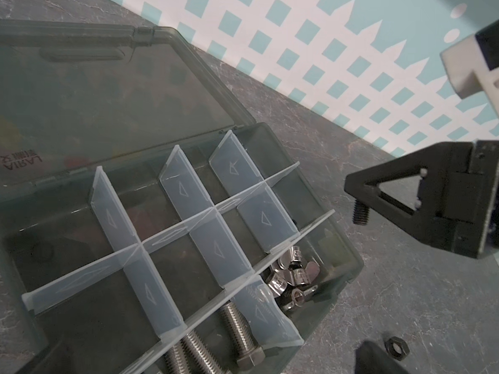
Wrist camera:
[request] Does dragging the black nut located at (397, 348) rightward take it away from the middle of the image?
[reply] Yes
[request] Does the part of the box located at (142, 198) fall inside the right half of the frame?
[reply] No
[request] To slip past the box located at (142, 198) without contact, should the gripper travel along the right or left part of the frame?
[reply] Right
